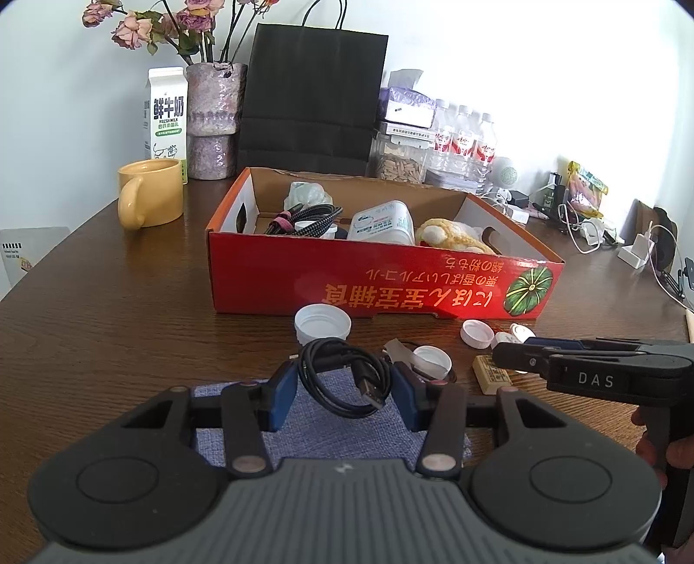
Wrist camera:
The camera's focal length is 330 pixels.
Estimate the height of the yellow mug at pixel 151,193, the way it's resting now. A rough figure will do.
8 centimetres

